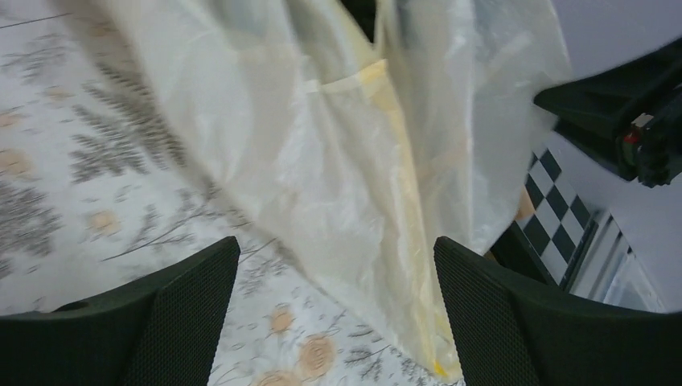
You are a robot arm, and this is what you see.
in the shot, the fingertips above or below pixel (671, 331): above
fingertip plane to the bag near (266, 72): 5 in
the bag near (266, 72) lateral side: left
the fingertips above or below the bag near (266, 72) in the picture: below
